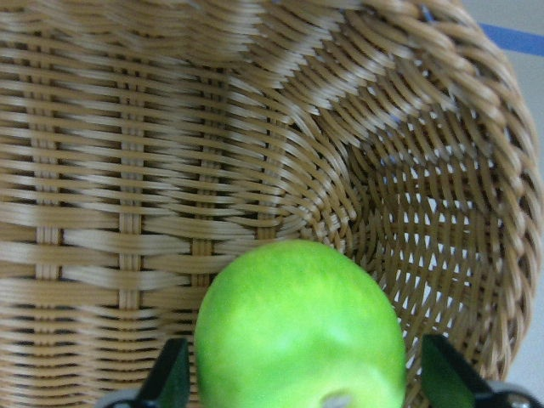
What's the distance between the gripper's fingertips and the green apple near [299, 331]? Distance is 36 mm.
